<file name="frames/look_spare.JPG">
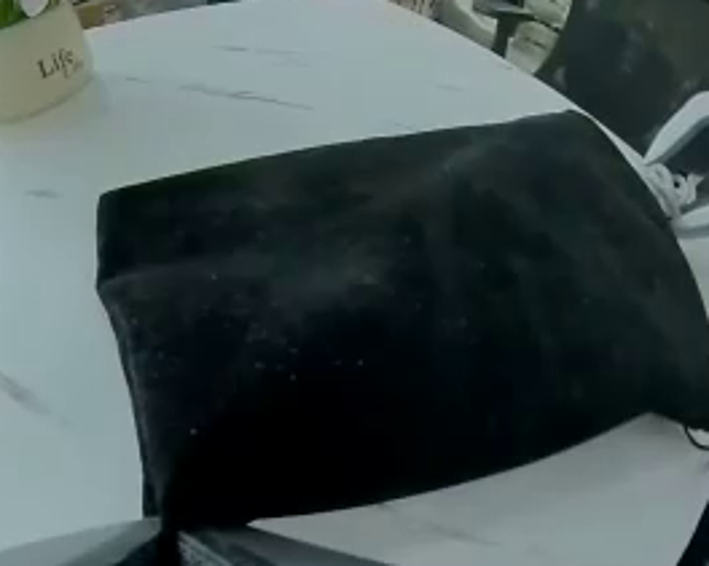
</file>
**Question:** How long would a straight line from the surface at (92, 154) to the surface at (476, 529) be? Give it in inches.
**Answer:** 12.5 in.

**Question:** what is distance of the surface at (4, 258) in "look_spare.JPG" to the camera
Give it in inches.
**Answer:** 6.6 in.

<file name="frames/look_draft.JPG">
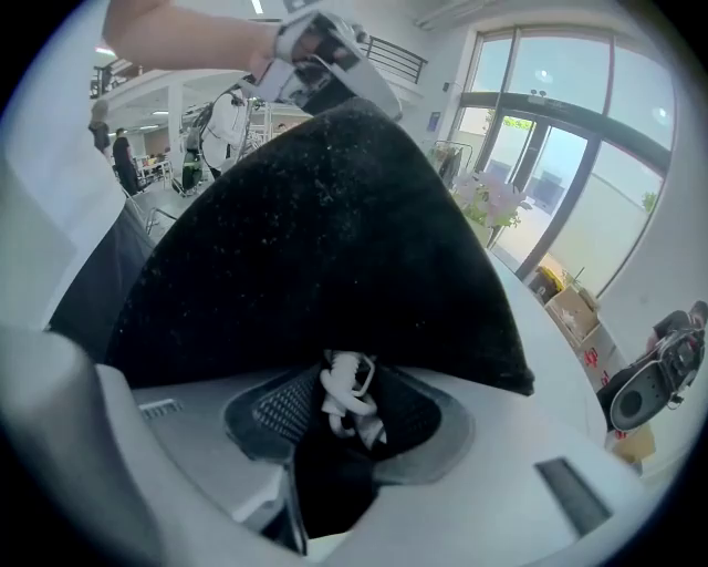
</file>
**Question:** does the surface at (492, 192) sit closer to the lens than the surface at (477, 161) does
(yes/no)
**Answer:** Yes.

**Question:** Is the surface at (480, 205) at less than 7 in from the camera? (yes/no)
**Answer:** No.

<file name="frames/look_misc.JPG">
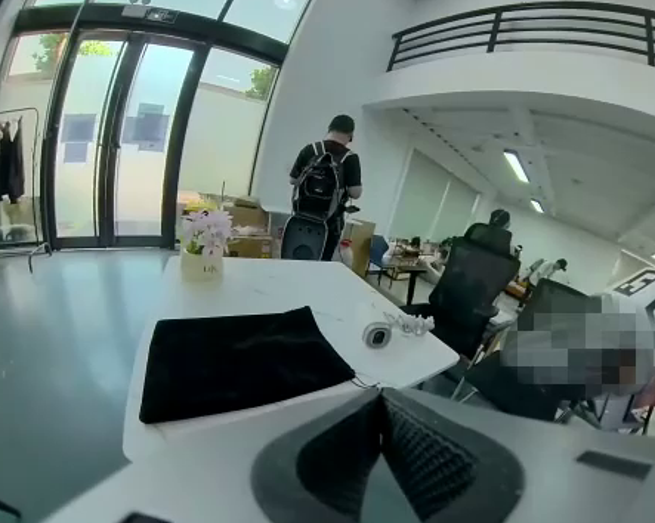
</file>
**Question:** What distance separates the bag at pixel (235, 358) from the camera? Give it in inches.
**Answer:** 15.3 in.

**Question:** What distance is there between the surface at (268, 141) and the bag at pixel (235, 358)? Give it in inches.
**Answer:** 111.4 in.

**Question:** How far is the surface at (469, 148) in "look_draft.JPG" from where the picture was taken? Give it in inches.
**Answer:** 85.2 in.

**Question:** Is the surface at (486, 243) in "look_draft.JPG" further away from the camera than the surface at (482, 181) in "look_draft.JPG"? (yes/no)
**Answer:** Yes.

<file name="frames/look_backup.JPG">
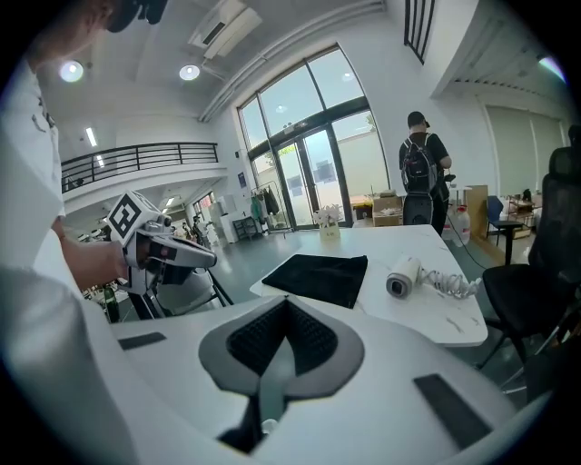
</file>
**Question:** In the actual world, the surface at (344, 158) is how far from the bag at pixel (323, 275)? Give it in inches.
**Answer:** 119.9 in.

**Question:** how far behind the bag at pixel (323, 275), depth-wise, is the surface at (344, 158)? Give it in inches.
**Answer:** 89.0 in.

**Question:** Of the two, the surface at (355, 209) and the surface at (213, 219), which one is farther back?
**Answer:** The surface at (213, 219).

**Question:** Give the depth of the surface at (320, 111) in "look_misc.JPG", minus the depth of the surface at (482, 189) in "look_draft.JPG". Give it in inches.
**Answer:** 96.2 in.

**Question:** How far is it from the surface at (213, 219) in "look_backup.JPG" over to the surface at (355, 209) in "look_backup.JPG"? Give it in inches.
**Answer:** 184.7 in.

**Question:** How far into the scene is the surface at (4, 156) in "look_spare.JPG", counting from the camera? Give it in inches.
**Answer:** 8.6 in.

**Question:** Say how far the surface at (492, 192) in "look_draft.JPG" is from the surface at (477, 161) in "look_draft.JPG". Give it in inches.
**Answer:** 126.6 in.

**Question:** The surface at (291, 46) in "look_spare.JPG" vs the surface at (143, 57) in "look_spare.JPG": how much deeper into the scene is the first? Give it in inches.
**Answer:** 2.9 in.

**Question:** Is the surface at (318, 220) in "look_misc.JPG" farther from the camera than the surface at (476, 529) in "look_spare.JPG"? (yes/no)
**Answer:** Yes.

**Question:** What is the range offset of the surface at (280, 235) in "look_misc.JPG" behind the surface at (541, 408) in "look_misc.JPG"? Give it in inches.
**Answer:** 73.9 in.

